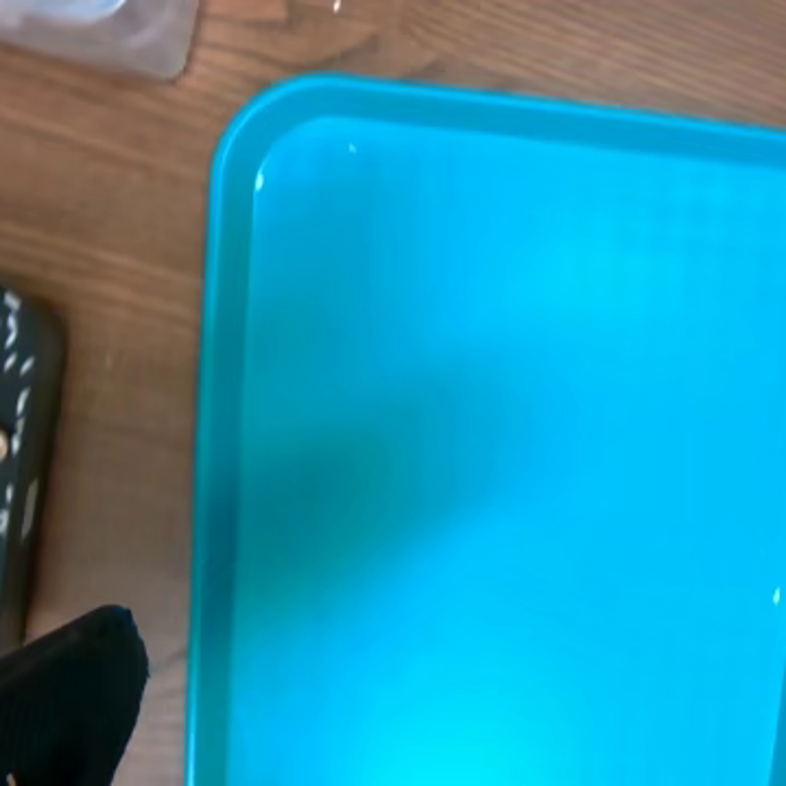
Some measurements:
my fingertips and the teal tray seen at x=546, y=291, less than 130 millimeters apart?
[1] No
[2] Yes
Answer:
[1] No
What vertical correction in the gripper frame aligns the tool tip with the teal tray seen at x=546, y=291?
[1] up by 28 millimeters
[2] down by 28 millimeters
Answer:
[2] down by 28 millimeters
